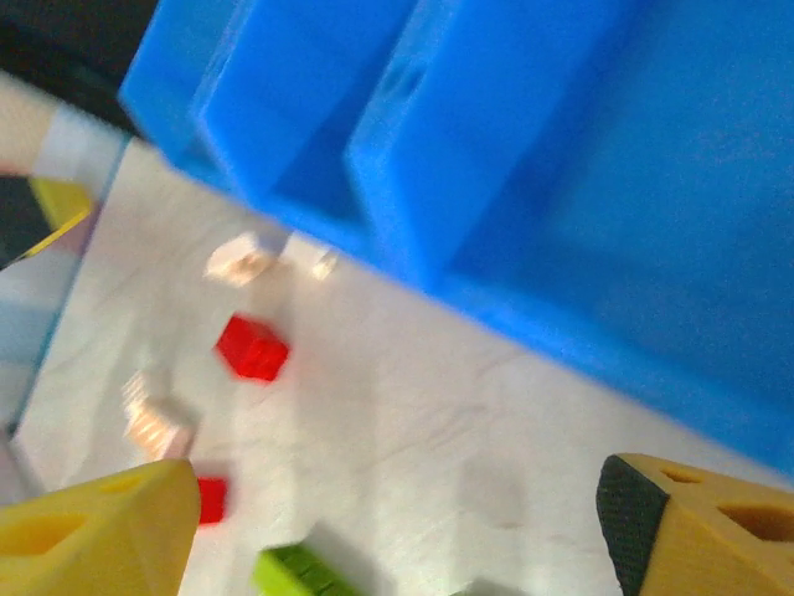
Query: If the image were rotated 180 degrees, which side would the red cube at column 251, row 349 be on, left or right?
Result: Right.
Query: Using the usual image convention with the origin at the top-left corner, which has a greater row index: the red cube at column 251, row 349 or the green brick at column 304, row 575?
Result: The green brick.
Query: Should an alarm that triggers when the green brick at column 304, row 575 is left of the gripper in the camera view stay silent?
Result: No.
